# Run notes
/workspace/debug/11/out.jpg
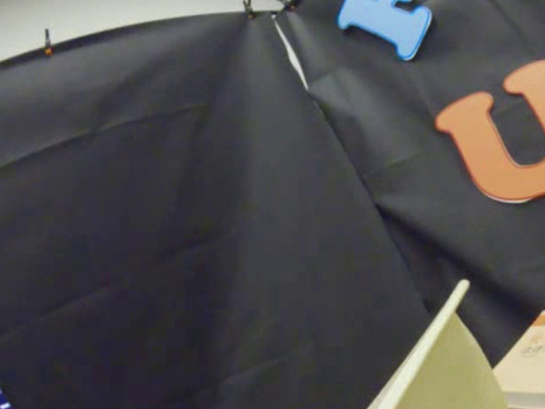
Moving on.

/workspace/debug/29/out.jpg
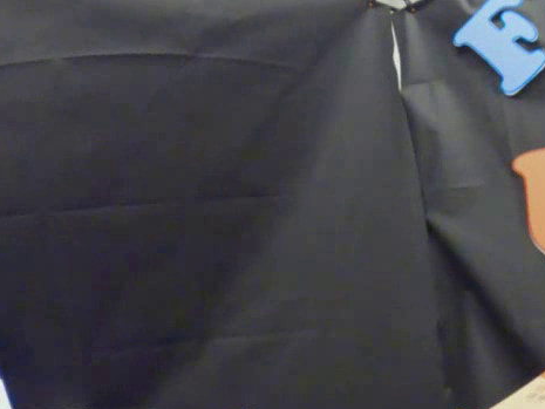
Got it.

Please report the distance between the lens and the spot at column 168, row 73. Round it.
34 inches from the camera.

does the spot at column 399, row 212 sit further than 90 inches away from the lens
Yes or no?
no

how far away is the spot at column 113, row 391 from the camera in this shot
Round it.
Around 28 inches.

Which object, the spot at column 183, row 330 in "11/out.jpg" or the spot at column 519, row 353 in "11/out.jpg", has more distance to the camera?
I'd go with the spot at column 183, row 330 in "11/out.jpg".

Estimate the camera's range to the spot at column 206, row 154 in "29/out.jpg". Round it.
It's roughly 34 inches from the lens.

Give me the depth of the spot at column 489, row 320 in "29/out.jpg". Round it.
Depth: 33 inches.

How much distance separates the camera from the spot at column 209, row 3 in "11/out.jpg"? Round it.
51 inches.

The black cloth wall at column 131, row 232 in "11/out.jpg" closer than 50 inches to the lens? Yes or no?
yes

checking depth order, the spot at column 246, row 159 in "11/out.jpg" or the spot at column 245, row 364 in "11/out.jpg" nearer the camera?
The spot at column 245, row 364 in "11/out.jpg" is closest.

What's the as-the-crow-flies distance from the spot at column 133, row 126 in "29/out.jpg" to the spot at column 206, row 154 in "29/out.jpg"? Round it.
~8 inches

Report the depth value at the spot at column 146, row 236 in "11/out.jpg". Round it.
Maybe 34 inches.

